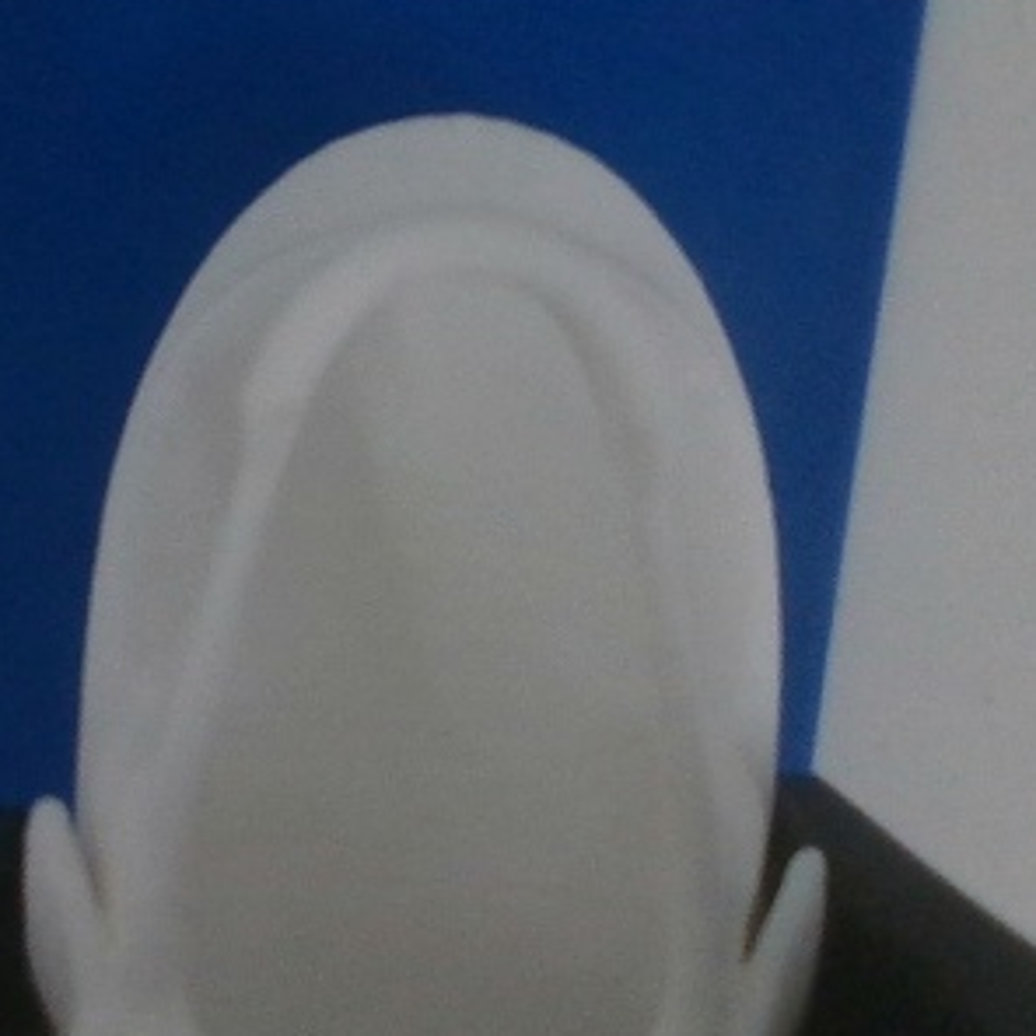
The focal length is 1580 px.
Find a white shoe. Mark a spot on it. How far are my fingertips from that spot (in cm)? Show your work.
Where the fingertips would meet: pixel (417, 910), depth ≈ 11.9 cm
White shoe: pixel (393, 911), depth ≈ 13.5 cm
Ahead = object depth - fingertip depth = 13.5 - 11.9 = 1.6 cm
Right of the fingertips ≈ -0.1 cm
Down from the fingertips ≈ 0.4 cm
Distance = √(ahead² + right² + down²) = √(1.6² + (-0.1)² + 0.4²) = 1.7 cm
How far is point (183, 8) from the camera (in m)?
0.120
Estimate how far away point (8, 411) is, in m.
0.128
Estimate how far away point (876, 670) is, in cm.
13.1
